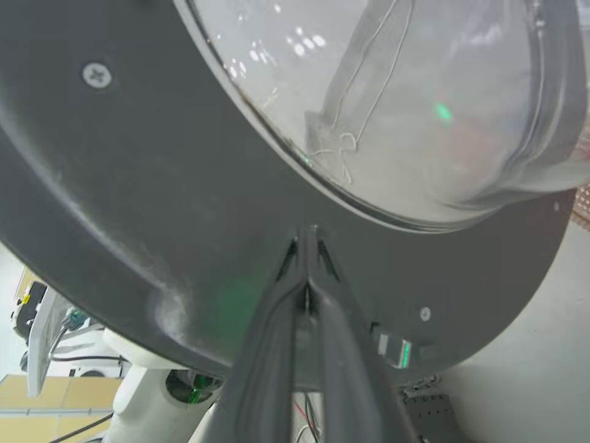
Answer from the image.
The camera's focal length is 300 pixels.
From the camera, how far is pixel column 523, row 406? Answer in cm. 46.8 centimeters
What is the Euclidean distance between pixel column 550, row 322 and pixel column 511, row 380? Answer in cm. 11.9 centimeters
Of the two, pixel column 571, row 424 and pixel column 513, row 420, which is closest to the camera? pixel column 571, row 424
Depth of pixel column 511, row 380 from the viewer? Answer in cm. 49.2 centimeters
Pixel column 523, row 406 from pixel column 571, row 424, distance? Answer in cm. 6.5 centimeters
